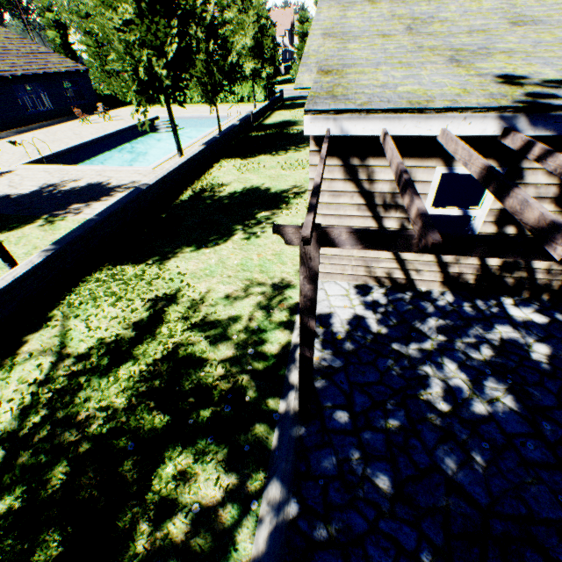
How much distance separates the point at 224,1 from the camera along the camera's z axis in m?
38.9

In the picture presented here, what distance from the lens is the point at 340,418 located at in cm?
405

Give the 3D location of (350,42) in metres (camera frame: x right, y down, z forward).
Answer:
(1.76, -6.01, 7.08)

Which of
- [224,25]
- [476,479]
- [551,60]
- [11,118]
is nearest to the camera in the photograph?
[476,479]

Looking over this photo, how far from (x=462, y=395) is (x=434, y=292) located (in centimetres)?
237

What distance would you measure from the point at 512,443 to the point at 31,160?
22.2m

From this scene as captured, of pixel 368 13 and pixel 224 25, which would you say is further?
pixel 224 25

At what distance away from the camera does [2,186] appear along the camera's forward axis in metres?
12.4

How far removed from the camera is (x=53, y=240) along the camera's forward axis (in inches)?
333

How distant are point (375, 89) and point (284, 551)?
626 cm

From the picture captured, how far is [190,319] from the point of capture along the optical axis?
5691 mm

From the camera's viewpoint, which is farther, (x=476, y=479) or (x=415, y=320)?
(x=415, y=320)

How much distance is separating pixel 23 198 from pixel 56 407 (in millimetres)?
11014

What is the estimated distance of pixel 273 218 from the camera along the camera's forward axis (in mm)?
9016

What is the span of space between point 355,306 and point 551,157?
363 centimetres

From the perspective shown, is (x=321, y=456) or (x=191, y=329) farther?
(x=191, y=329)

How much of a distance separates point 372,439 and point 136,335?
440cm

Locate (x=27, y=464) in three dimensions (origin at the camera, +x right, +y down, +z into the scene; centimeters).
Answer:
(-337, 244, 373)

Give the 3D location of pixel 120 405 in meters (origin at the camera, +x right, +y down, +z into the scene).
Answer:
(-2.47, 1.91, 4.33)

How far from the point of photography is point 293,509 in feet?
10.7

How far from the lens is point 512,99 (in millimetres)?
3750

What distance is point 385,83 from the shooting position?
15.0 feet

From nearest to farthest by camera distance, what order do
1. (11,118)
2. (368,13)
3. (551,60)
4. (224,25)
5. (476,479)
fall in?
(476,479) → (551,60) → (368,13) → (11,118) → (224,25)
